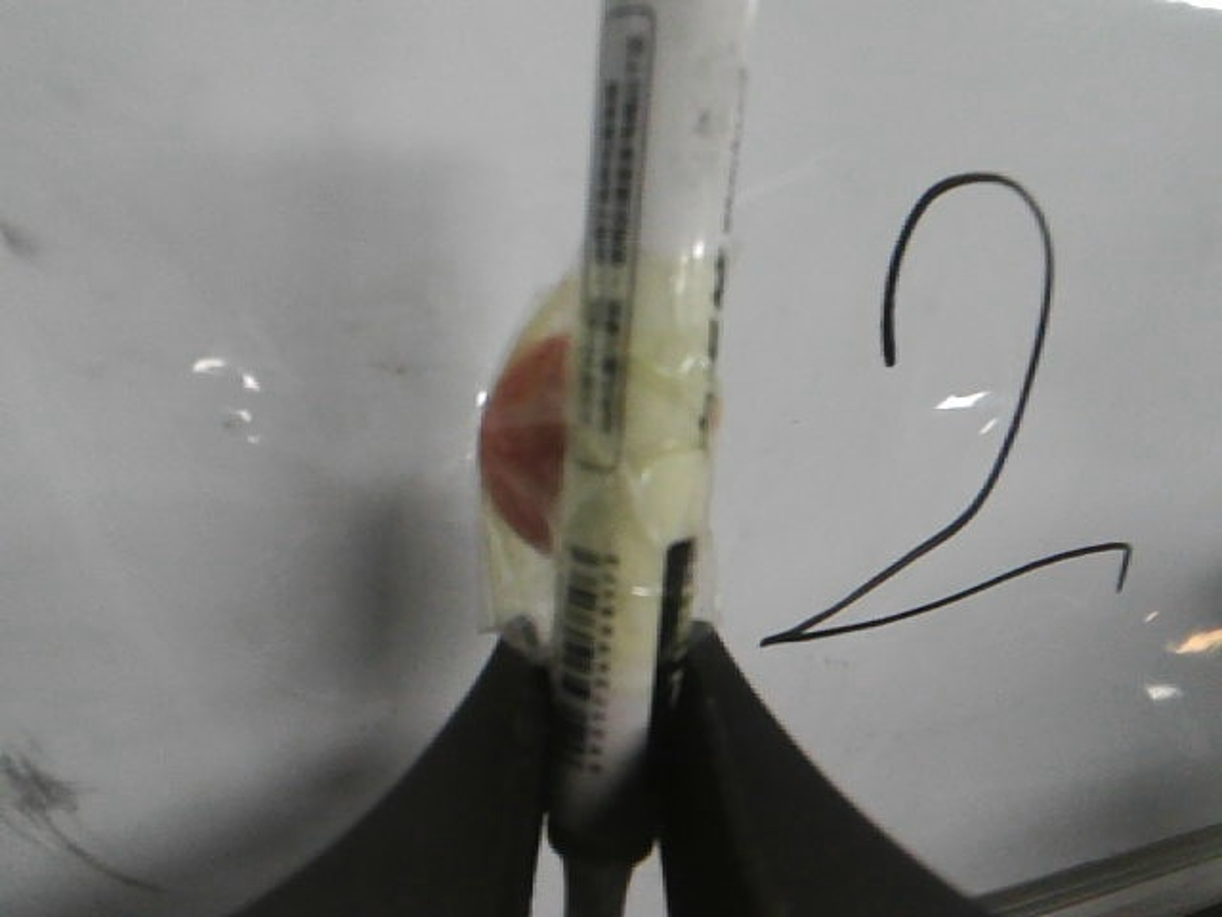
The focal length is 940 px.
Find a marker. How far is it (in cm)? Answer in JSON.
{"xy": [669, 96], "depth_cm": 7.7}
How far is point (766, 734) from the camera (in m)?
0.09
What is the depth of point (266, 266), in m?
0.13
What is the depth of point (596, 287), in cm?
8.4
